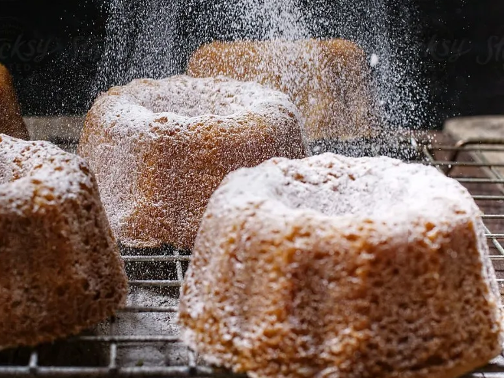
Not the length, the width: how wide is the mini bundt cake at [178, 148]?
8.4 cm

